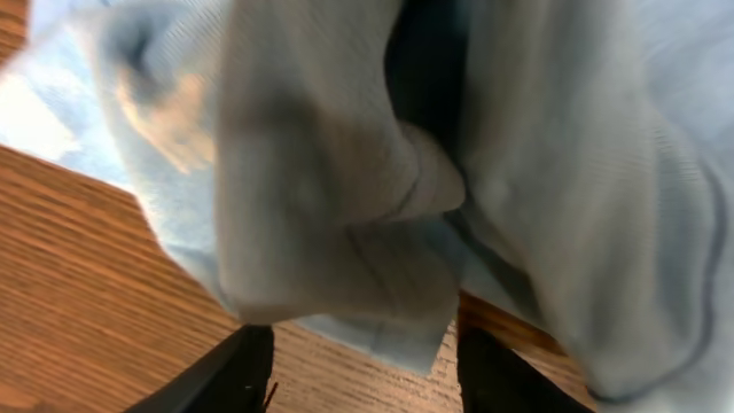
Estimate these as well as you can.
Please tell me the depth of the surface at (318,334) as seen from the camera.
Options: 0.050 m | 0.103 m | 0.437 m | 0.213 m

0.103 m

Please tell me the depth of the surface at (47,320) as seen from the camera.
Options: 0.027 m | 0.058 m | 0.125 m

0.125 m

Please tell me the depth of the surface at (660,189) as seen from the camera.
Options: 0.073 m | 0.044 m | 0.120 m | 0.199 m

0.073 m

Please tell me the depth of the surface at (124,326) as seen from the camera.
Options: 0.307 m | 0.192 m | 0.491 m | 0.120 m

0.120 m

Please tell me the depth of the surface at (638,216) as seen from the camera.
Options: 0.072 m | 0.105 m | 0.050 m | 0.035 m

0.072 m

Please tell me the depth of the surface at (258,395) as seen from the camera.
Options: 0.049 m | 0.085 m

0.085 m

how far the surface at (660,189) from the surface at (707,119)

0.018 m.

